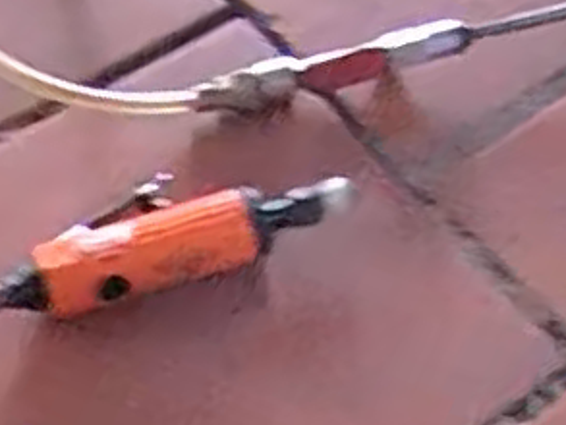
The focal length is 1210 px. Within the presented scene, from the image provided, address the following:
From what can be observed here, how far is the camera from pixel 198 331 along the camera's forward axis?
25.20 inches

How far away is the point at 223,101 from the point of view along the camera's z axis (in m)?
0.715

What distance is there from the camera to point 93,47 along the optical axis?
0.772 meters

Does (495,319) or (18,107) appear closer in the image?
(495,319)

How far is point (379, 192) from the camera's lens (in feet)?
2.272

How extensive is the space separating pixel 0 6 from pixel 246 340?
0.298 m

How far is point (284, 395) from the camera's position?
63.7 centimetres

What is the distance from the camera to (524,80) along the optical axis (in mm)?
735

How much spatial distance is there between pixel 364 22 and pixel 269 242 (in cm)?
18.7

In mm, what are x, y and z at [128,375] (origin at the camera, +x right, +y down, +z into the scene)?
(-79, 84, 628)

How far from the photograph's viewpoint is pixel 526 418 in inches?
23.90

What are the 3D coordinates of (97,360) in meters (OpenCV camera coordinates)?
(-0.096, 0.076, 0.631)

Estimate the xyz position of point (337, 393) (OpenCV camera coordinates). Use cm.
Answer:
(2.8, 9.4, 63.9)

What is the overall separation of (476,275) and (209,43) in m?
0.221

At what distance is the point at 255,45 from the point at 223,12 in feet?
0.154

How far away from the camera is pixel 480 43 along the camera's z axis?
0.729 metres

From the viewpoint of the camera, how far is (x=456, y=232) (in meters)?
0.680

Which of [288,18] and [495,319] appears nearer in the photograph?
[495,319]

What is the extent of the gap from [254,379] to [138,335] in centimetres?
6.5

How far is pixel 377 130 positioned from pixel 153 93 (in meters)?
0.134

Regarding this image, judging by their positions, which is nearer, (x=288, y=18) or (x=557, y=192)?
(x=557, y=192)
